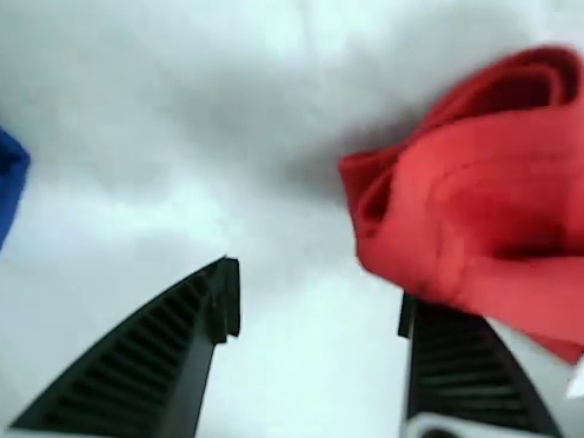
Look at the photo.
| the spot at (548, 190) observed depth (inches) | 5 |
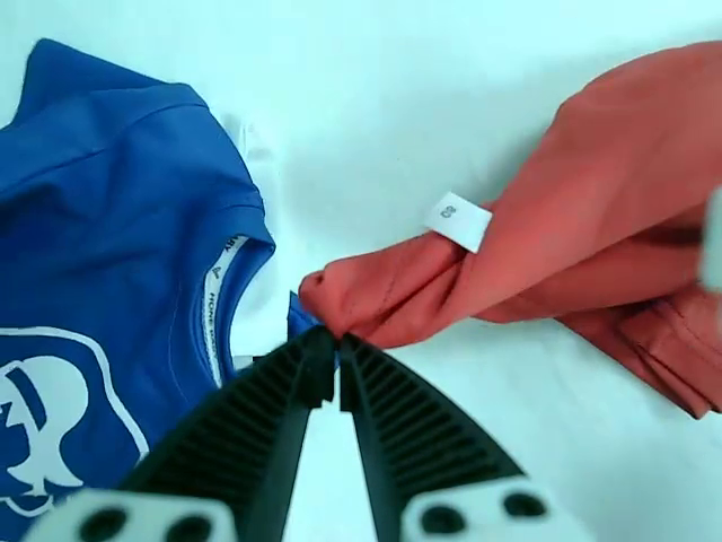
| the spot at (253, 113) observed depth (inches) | 10 |
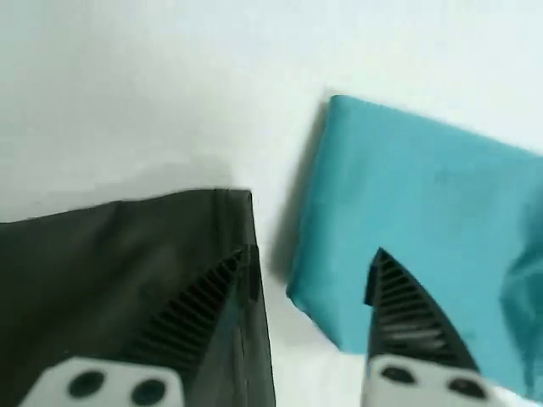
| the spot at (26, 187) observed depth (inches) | 8 |
